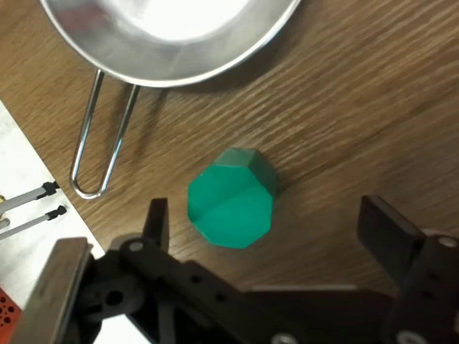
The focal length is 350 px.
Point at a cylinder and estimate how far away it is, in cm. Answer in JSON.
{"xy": [230, 205], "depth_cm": 15.8}
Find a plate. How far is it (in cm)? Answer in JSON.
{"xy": [168, 71], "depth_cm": 17.4}
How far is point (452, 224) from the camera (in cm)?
17.7
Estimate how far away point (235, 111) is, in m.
0.19
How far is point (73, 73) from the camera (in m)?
0.21
